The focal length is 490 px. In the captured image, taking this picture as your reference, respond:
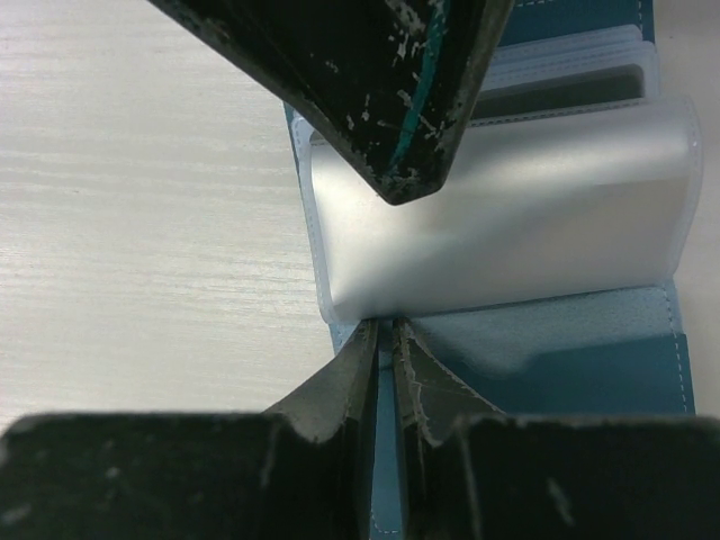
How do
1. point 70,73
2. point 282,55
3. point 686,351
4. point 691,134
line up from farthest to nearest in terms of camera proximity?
point 70,73, point 686,351, point 691,134, point 282,55

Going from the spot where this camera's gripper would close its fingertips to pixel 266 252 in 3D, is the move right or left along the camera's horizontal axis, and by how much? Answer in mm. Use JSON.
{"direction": "left", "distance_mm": 37}

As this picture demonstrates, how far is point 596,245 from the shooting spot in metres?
0.12

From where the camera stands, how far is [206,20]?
63 mm

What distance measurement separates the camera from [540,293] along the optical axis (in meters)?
0.13

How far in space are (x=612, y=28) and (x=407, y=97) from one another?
8.6 centimetres

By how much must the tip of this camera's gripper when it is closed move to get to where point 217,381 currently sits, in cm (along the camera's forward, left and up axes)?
(1.5, 5.5, -2.0)

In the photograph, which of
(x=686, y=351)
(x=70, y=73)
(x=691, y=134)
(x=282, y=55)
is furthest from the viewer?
(x=70, y=73)

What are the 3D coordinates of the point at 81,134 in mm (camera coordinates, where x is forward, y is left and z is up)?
(158, 87, 43)

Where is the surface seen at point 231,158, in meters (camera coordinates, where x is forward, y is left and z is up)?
(0.152, 0.039, 0.034)

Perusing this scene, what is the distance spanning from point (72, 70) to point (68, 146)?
0.02 m

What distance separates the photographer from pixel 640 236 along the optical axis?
117 mm

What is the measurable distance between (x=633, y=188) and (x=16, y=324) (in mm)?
195

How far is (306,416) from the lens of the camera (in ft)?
0.25

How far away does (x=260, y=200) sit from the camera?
0.502 feet

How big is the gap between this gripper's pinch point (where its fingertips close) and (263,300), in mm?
40

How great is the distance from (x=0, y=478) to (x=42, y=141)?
15.8 cm

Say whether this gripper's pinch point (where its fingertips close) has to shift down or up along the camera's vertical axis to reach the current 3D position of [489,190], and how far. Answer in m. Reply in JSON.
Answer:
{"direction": "up", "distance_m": 0.036}

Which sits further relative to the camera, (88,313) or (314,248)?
(88,313)

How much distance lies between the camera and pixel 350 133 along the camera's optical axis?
0.08m

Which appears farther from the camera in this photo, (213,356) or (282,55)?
(213,356)

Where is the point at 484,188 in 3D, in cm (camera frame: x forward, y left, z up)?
(11.6, -3.0, 2.0)

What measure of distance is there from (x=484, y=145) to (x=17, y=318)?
16.3cm

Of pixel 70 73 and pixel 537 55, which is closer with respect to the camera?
pixel 537 55

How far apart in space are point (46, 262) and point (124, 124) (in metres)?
0.05

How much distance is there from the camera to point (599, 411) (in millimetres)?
142

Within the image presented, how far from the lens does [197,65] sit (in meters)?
0.15
